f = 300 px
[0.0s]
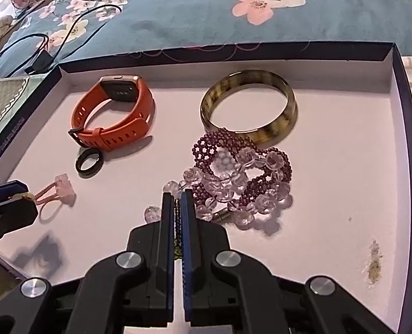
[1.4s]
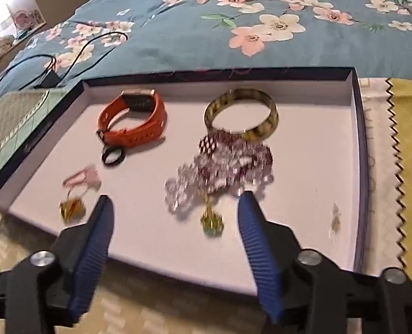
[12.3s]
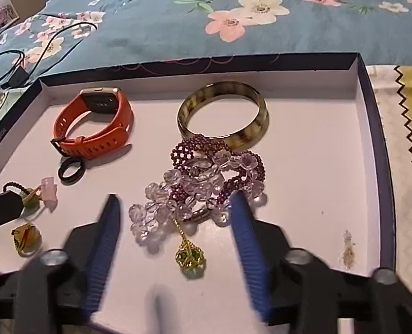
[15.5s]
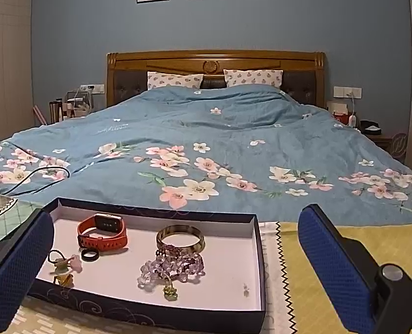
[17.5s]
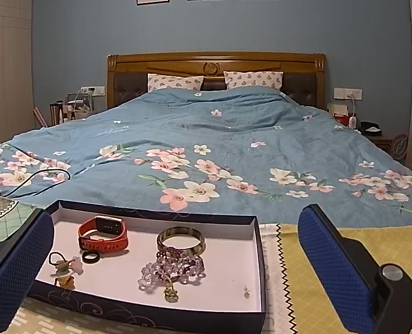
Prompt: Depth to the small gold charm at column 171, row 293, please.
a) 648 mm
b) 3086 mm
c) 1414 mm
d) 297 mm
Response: d

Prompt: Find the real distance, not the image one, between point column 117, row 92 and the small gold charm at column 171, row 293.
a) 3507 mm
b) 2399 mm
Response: b

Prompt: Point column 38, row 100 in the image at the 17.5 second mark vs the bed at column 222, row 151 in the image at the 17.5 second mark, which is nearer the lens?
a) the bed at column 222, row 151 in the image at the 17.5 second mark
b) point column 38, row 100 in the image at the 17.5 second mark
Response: a

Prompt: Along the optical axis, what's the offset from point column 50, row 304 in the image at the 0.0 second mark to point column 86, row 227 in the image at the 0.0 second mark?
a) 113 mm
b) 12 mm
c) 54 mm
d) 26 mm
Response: a

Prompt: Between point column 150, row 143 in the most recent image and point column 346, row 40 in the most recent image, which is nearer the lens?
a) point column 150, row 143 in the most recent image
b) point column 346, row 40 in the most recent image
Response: a

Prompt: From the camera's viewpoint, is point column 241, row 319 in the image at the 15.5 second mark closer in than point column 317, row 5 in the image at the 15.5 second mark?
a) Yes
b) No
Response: a

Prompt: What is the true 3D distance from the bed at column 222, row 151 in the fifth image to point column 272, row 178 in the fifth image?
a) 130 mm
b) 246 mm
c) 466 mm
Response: b

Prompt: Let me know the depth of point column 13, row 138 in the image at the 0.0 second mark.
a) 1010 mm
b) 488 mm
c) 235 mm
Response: c

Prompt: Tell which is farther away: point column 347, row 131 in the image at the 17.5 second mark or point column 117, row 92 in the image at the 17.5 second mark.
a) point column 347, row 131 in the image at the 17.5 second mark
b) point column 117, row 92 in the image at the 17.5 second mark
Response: b

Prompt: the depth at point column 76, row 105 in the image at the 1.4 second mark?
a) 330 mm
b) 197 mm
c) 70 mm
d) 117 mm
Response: a

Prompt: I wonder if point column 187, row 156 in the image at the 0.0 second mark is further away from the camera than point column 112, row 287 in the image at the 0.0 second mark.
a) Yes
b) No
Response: a

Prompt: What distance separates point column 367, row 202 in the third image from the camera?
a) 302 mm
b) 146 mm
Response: b

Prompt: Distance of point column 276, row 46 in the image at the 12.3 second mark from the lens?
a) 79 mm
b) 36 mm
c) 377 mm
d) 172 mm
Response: c

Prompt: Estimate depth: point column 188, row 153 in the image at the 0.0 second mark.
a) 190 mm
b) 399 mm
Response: a

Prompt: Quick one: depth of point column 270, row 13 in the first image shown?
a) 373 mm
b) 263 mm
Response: a

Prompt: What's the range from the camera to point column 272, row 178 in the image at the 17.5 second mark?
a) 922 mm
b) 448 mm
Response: a

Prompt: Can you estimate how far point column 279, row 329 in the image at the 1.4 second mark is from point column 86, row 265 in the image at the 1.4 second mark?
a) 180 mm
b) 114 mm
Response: b

